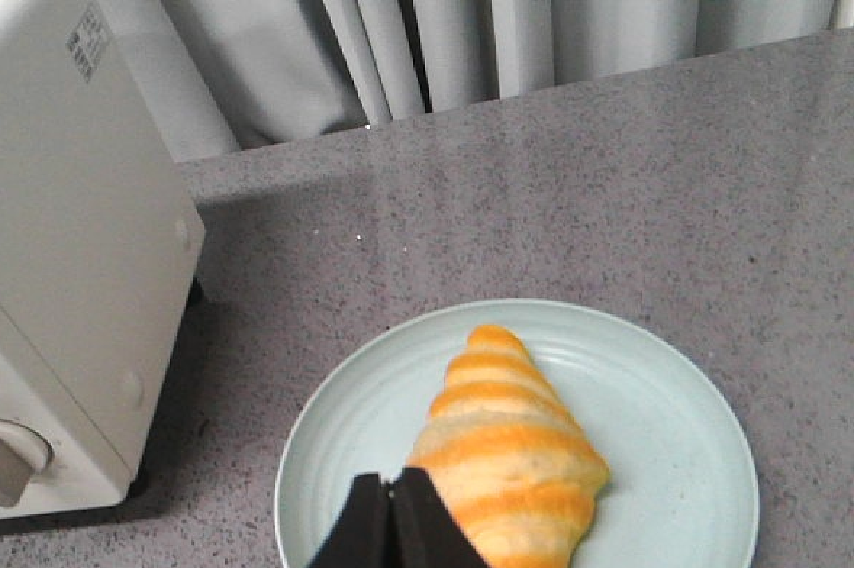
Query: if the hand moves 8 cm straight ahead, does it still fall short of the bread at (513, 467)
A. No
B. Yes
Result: B
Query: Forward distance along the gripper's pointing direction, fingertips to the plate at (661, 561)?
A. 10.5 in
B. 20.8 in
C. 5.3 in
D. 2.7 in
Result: C
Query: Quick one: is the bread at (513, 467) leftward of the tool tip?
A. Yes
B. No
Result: B
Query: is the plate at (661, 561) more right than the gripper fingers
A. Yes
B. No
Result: A
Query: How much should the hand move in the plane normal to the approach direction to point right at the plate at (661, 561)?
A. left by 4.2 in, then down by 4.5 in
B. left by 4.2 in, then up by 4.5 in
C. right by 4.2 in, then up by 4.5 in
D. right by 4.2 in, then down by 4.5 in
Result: D
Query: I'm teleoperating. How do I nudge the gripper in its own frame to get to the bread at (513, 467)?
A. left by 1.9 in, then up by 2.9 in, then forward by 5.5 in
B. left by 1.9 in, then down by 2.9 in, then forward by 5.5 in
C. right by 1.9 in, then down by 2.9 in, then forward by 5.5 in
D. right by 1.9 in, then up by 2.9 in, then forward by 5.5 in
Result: C
